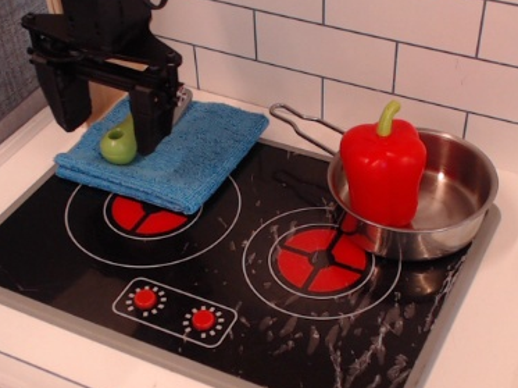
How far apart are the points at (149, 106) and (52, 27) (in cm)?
7.4
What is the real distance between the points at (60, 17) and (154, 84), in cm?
7.5
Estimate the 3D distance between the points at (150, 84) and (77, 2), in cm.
5.7
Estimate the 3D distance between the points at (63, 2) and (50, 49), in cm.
4.4
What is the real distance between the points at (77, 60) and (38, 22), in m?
0.029
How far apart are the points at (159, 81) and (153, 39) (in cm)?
2.5
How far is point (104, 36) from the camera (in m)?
0.457
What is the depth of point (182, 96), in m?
0.481
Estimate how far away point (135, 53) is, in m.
0.465
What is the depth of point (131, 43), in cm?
47.2
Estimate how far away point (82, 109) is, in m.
0.528
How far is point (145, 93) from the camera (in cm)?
46.9
